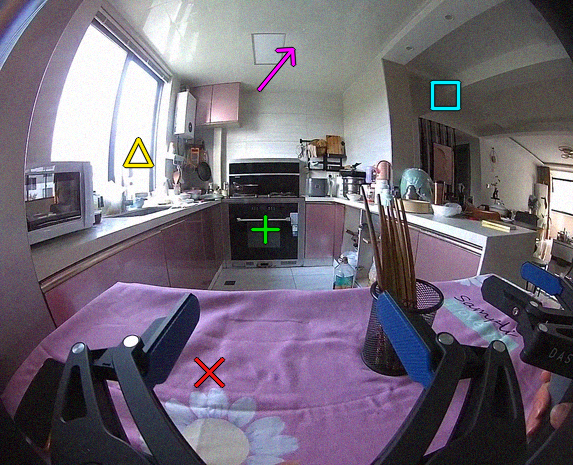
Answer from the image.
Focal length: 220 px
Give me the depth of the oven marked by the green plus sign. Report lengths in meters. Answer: 2.39
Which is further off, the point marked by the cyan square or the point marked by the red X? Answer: point marked by the cyan square
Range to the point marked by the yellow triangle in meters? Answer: 1.63
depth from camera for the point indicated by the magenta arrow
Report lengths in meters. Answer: 1.58
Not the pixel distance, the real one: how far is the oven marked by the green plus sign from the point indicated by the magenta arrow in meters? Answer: 1.92
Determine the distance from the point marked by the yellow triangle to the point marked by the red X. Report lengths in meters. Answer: 2.14
